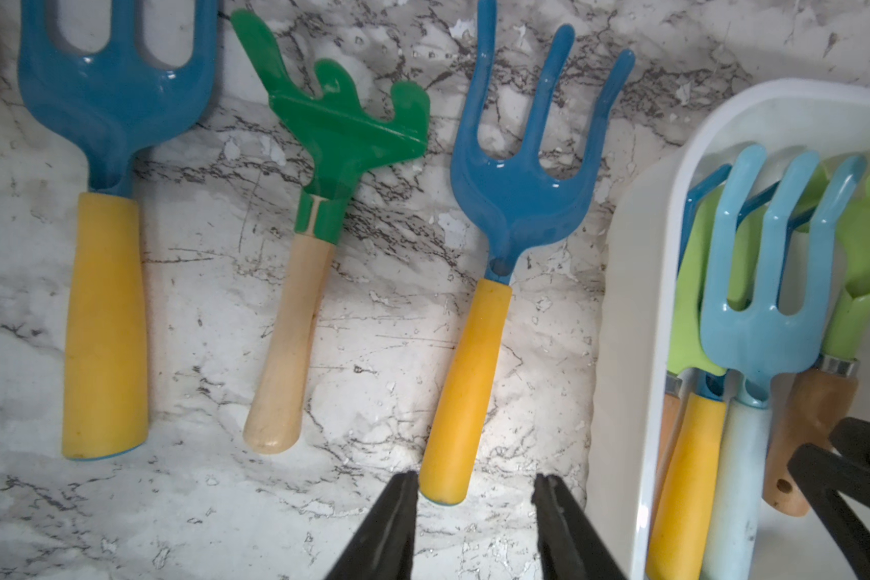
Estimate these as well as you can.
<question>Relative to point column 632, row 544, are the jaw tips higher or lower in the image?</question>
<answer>higher</answer>
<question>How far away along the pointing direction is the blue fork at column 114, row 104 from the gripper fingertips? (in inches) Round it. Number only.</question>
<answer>4</answer>
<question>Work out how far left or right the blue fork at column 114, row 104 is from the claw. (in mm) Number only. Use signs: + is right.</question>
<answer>-149</answer>
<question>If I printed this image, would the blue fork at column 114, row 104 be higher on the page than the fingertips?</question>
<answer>yes</answer>
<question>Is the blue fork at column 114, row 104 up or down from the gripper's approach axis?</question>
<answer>up</answer>
